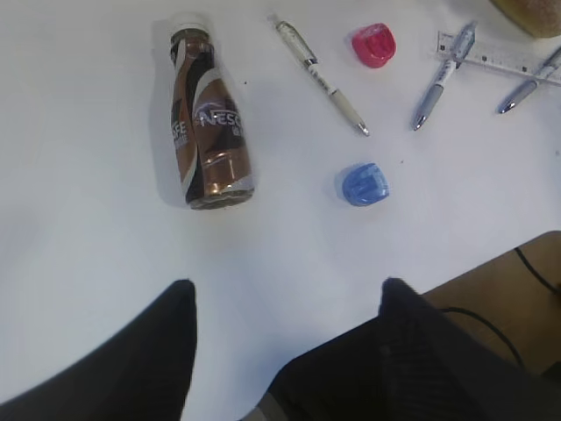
* **fingertips to the coffee:** 62 mm left / 6 mm up / 231 mm forward.
